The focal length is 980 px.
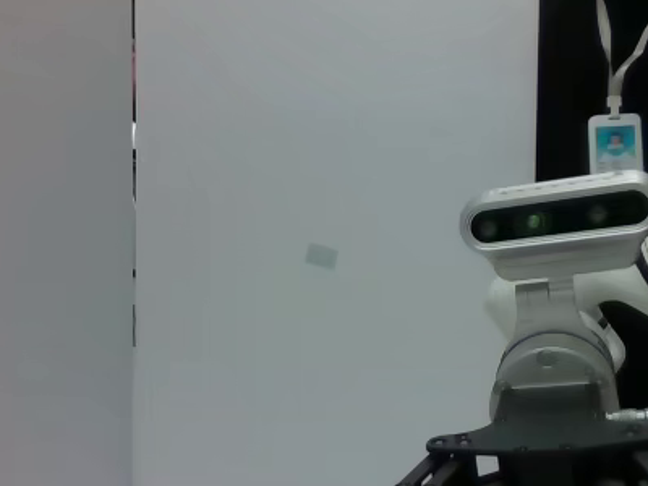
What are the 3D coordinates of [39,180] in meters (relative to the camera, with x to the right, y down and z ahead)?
(-0.251, -0.055, 0.866)

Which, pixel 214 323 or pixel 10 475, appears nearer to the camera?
pixel 10 475

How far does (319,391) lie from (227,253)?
171 mm

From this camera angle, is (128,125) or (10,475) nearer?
(10,475)

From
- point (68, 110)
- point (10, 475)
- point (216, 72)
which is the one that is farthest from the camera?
point (216, 72)

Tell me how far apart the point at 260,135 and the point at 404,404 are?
0.308 m

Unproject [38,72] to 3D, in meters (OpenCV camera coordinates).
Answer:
(-0.252, -0.151, 0.870)

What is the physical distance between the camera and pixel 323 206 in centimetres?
99.3

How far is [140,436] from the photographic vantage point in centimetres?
102.4

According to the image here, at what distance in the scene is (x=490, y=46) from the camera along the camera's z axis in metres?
0.962

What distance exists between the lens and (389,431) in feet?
3.155

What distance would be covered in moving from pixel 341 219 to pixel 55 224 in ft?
0.915

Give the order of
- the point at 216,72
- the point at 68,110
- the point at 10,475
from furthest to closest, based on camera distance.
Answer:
the point at 216,72 > the point at 68,110 > the point at 10,475

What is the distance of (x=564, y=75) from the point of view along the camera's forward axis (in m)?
1.037

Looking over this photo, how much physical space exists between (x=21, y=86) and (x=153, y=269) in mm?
260

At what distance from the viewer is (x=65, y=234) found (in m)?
0.906

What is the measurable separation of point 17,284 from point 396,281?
36.1cm

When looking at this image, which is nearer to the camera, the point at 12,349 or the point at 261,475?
the point at 12,349

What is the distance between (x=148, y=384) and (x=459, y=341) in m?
0.328

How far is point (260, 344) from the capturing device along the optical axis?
100.0 cm

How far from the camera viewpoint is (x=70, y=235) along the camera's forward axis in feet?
2.994

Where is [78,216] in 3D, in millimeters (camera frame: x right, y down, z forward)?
(-233, -26, 930)

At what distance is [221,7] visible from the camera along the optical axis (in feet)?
3.373
